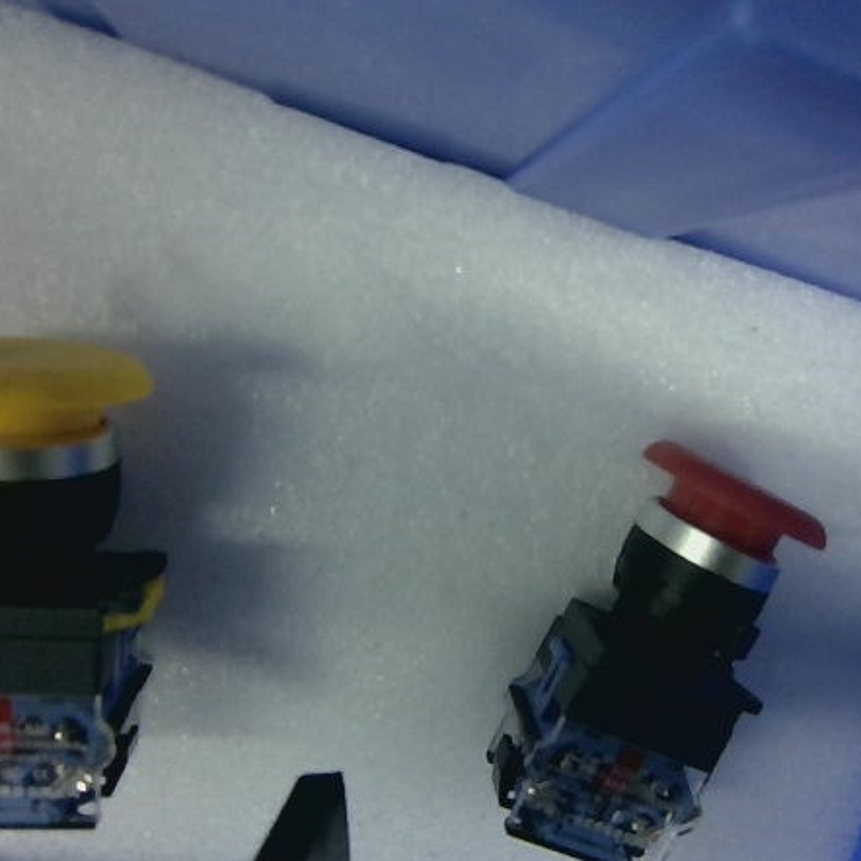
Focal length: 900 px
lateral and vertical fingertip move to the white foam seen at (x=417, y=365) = 4 cm left and 8 cm up
